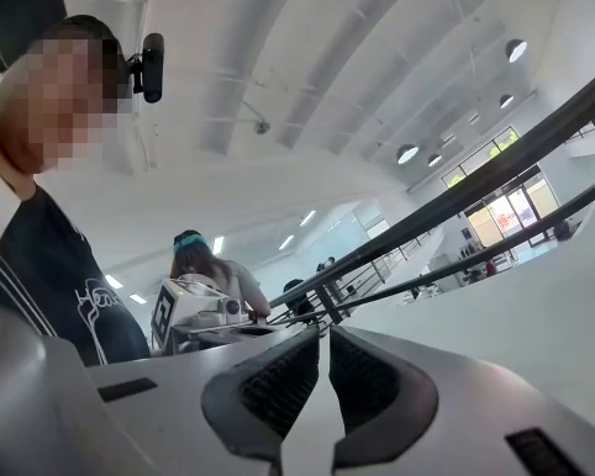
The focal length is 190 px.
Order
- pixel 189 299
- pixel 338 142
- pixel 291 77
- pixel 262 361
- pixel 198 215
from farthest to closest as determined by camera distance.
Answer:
pixel 338 142
pixel 198 215
pixel 291 77
pixel 189 299
pixel 262 361

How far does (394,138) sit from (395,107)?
35.54 inches

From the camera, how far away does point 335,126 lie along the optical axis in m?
3.249

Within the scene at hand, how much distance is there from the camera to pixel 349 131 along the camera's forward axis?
342.9cm

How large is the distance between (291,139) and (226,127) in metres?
1.201

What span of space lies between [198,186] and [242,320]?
3003 mm

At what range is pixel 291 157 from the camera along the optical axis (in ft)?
11.127

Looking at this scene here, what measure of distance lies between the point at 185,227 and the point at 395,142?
4820mm

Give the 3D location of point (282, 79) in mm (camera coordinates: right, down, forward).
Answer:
(-278, -2116, 2076)

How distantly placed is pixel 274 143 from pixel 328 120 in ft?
3.542

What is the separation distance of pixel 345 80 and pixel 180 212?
3.190 meters

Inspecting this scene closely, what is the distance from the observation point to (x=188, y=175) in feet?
8.625

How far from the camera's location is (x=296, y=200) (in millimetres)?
3442

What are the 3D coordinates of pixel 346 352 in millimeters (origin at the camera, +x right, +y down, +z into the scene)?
(24, 61, 87)

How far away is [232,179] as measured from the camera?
115.46 inches

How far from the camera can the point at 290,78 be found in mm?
2096

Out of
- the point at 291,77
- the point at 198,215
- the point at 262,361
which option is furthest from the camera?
the point at 198,215

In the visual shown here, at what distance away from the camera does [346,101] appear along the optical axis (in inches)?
108.03

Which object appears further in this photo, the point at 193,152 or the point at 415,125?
the point at 415,125

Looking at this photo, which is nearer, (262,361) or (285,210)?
(262,361)

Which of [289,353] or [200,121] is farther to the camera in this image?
[200,121]

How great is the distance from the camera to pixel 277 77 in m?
2.012

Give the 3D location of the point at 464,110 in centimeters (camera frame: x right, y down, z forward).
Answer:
(388.1, -315.7, 284.4)
